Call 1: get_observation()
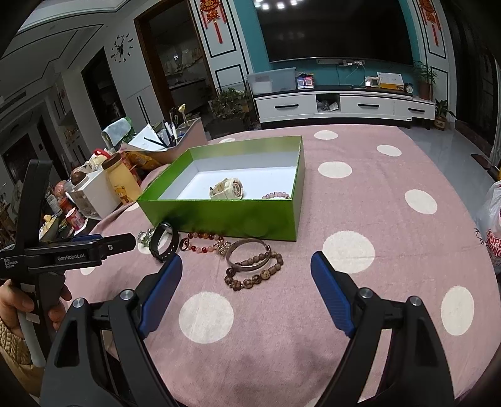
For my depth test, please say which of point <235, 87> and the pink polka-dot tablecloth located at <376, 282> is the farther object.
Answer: Point <235, 87>, I'd say.
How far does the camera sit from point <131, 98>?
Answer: Point <131, 98> sits about 226.0 cm away.
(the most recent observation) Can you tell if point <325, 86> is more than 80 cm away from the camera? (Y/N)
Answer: Y
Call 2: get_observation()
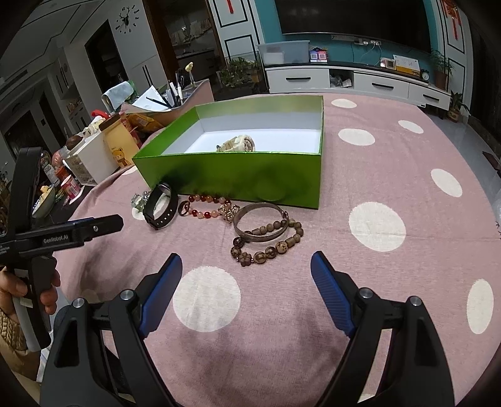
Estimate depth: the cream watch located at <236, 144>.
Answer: 27.9 cm.
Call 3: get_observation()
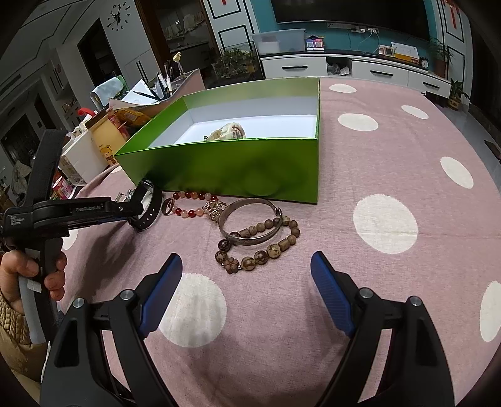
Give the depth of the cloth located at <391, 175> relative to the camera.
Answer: Somewhere near 18.2 cm.
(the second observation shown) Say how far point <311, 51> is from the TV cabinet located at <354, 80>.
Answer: approx 49.2 cm
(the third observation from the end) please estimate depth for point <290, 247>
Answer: Somewhere near 25.4 cm.
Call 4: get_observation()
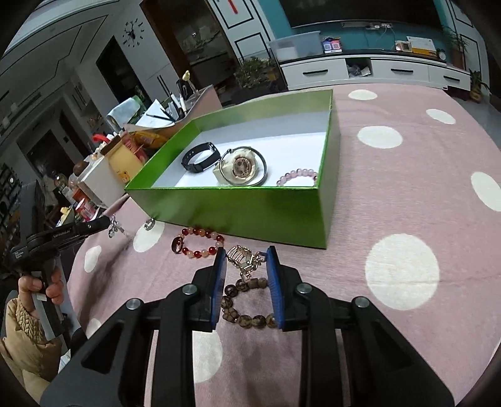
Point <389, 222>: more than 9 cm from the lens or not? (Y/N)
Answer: Y
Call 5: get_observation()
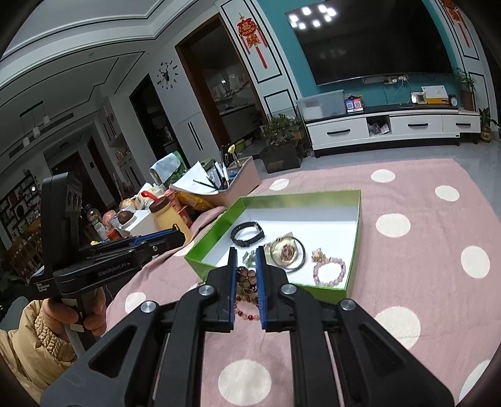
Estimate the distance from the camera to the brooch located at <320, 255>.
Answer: 29.7 cm.
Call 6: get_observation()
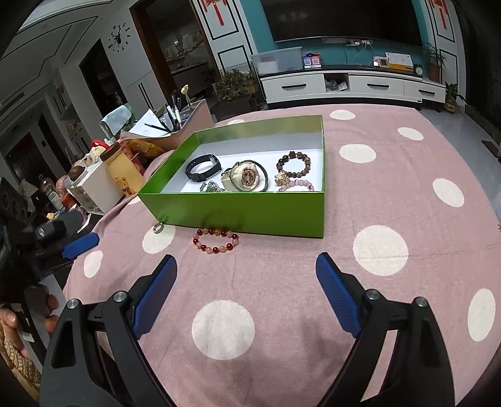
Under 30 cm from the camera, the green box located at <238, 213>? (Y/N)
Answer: Y
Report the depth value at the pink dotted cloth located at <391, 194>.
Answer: About 22.4 cm from the camera.
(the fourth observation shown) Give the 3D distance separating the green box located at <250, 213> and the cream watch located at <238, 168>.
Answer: Best guess: 10.5 cm.
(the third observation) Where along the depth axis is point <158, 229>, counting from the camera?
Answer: Somewhere near 21.4 cm.
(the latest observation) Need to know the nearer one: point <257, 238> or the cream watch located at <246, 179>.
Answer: That would be point <257, 238>.
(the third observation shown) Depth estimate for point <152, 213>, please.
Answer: Its depth is about 21.6 cm.
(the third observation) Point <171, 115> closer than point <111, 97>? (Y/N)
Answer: Y
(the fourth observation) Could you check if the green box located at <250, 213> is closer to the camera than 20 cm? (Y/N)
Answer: Y
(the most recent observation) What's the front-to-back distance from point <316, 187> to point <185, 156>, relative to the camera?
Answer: Roughly 10.6 cm.
